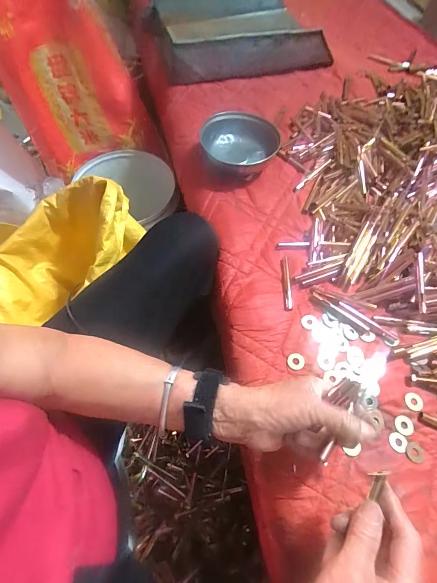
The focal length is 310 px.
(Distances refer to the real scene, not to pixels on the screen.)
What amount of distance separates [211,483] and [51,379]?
45.8 centimetres

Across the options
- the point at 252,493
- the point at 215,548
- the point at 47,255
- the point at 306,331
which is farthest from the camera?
the point at 47,255

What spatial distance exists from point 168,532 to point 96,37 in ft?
3.580

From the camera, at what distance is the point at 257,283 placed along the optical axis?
464mm

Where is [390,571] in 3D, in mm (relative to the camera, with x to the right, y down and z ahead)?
(128, 208, 232)

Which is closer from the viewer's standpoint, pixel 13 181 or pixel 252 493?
pixel 252 493

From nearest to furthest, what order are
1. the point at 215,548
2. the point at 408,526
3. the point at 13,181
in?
1. the point at 408,526
2. the point at 215,548
3. the point at 13,181

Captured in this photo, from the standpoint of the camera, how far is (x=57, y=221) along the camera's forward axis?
0.632m

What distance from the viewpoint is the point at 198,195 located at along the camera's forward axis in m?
0.555

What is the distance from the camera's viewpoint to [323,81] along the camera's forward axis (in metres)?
0.703

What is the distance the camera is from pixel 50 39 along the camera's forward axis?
645 millimetres

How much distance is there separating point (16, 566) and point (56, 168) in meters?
0.867

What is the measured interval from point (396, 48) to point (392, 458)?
4.089ft

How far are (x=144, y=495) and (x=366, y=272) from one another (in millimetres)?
583

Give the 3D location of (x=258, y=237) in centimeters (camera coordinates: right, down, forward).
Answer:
(6.5, -8.9, 51.1)

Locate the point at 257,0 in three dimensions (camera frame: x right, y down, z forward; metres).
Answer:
(0.103, -0.768, 0.824)

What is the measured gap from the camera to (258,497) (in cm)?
36.4

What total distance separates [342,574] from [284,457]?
13.6 cm

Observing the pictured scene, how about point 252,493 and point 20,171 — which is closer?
point 252,493

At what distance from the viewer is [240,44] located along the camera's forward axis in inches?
25.99

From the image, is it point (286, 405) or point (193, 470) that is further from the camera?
point (193, 470)

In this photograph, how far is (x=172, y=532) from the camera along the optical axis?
599 mm

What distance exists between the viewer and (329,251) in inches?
18.89
